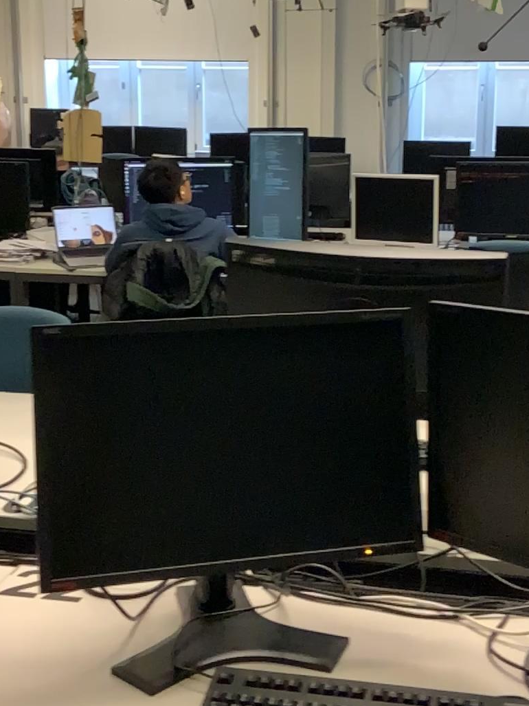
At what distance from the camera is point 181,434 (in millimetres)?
1559

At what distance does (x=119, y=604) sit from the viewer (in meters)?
1.77

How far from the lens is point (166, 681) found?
1.56 m

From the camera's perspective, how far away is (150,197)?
4.74 m

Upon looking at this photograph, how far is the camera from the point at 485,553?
162 centimetres

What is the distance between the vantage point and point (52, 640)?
167 cm

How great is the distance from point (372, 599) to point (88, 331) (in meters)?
0.65

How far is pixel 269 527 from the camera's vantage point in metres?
1.59

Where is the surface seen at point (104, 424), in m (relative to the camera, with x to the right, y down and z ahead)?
(-0.22, 0.10, 1.52)

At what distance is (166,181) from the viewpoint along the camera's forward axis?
4.73m

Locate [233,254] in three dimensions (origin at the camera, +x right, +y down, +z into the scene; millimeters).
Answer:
(-63, -200, 2208)

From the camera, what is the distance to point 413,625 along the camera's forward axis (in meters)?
1.70

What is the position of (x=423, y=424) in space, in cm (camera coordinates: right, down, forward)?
(24, 11, 166)
